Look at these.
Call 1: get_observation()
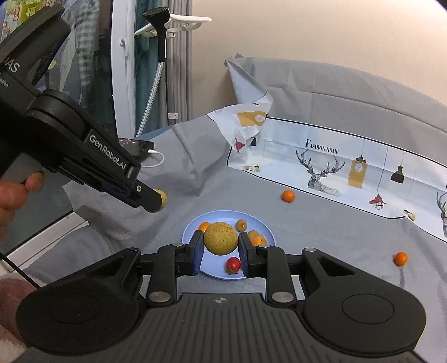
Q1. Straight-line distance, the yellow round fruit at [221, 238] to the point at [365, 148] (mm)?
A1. Approx. 705 mm.

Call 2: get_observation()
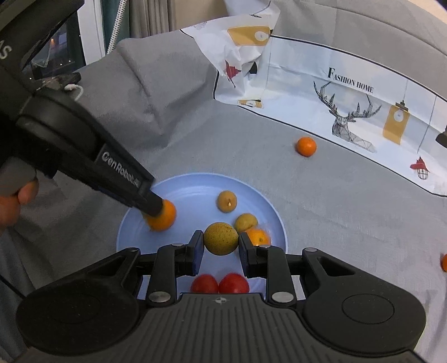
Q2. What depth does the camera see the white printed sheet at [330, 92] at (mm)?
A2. Approx. 449 mm.

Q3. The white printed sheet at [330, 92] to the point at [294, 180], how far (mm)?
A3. Approx. 311 mm.

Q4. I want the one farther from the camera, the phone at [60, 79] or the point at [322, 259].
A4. The phone at [60, 79].

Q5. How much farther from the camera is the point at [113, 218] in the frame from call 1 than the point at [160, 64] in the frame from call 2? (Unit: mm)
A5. 55 mm.

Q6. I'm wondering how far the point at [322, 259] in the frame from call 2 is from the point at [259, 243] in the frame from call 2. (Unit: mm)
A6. Approx. 133 mm.

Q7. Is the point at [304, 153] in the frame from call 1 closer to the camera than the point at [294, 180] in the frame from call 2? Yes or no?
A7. No.

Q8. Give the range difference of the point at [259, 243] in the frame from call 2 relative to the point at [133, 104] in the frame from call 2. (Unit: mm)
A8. Approx. -62 mm.

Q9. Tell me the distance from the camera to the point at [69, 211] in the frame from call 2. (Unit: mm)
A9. Approx. 218 mm.

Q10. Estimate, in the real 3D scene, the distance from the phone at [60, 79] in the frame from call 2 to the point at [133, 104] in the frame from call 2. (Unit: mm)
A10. Approx. 126 mm.

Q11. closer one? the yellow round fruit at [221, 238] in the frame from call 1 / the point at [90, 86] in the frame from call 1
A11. The yellow round fruit at [221, 238] in the frame from call 1.

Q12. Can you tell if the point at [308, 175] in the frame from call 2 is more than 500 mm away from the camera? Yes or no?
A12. No.

